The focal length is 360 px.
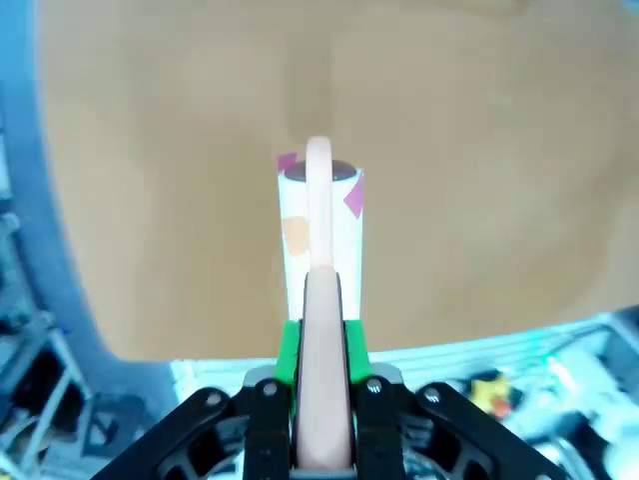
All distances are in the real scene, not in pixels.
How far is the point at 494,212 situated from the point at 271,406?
1.451 ft

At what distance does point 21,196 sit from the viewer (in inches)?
46.70

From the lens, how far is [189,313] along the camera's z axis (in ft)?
1.54

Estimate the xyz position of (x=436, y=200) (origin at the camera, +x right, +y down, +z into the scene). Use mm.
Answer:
(149, -57, 439)

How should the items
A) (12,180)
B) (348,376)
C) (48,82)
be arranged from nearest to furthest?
(348,376), (48,82), (12,180)

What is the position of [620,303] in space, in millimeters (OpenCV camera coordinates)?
(645, 124, 575)

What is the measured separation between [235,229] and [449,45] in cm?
33.9

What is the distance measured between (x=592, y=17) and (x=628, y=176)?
0.28 metres

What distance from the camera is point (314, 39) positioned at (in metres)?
0.35

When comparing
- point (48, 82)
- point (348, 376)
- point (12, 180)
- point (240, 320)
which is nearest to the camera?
point (348, 376)

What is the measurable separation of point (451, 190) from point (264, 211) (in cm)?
23.5

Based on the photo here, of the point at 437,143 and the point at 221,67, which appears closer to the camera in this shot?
the point at 221,67

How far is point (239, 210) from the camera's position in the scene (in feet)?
1.37

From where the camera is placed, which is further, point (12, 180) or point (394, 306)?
point (12, 180)

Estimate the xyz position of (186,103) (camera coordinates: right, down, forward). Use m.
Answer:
(-0.146, -0.156, 0.361)

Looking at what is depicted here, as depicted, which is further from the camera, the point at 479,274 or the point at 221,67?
the point at 479,274

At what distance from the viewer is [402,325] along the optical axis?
51.4 centimetres

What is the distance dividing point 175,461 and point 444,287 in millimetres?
463

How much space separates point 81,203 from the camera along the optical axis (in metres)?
0.39

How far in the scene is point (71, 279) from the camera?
4.513 ft

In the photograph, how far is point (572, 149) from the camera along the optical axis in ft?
1.40

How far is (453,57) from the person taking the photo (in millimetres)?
367

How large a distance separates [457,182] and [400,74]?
6.02 inches
